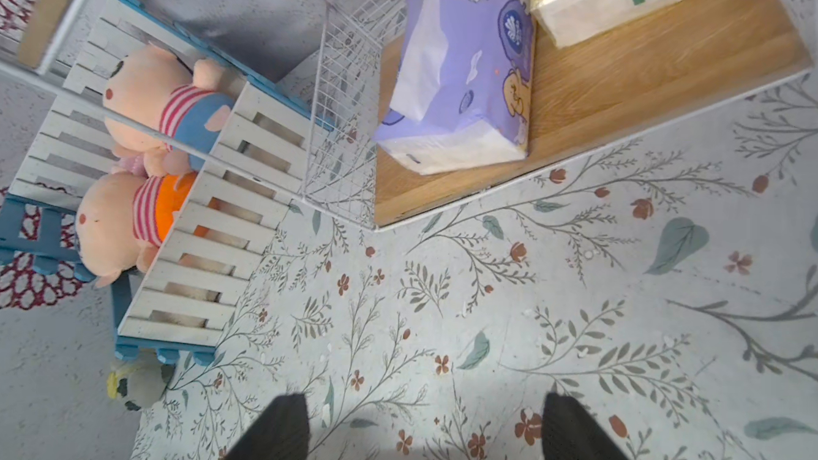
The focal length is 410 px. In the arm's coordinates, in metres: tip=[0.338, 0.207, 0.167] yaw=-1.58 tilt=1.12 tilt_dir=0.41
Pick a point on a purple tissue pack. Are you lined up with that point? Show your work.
Purple tissue pack: pixel (458, 114)
Where the gripper would land, going straight down: (633, 428)
Gap right in the image ≈ -0.045 m
Gap up in the image ≈ 0.157 m
Image right, in the arm's axes = (cos(yaw), sin(yaw)) = (cos(-1.58), sin(-1.58)) = (-0.009, -1.000)
Image up, in the arm's axes = (-sin(yaw), cos(yaw)) = (1.000, -0.009)
Move = gap right · image right + gap up · image up = -0.045 · (-0.009, -1.000) + 0.157 · (1.000, -0.009) = (0.157, 0.044) m
Target = tip + move = (0.338, 0.207) + (0.157, 0.044) = (0.495, 0.251) m
Length of the move = √(0.157² + 0.044²) = 0.163 m
Lined up (within 0.02 m)? 0.163 ≥ 0.02, so no
